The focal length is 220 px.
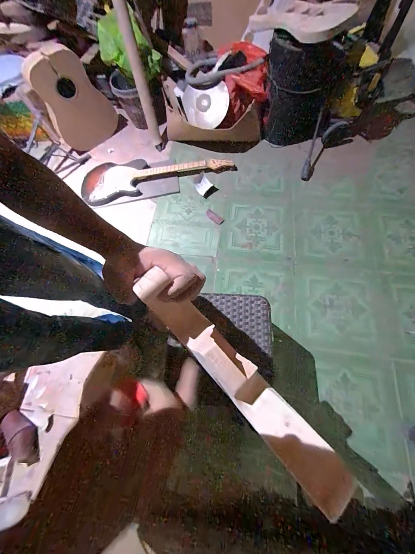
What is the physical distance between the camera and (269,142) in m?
1.355

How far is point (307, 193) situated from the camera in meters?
1.263

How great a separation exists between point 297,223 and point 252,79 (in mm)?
826

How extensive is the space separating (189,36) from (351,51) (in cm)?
86.7

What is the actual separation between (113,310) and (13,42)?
1850 mm

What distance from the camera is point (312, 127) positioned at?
1241 mm

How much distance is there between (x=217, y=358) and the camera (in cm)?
24.3

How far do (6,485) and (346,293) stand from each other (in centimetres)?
157.3

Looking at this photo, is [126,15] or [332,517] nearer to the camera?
[332,517]

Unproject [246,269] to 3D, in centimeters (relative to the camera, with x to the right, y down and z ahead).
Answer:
(20.7, -5.2, 115.1)

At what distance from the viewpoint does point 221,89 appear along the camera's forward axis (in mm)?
1164

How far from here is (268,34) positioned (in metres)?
1.008

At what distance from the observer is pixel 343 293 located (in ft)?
3.534

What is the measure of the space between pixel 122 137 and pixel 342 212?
4.853 feet

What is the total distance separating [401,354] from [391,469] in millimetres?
427

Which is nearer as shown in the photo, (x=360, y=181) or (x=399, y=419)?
(x=399, y=419)

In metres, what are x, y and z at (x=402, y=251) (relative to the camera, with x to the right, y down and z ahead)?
(1.015, -0.143, 1.128)

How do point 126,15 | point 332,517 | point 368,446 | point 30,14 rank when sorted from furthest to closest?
point 30,14
point 126,15
point 368,446
point 332,517

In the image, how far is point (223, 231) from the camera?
1227 millimetres

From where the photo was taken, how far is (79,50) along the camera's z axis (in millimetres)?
1275

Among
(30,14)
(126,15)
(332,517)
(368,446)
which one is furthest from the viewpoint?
(30,14)

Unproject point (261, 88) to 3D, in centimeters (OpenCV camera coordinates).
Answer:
(30.4, -105.6, 115.6)
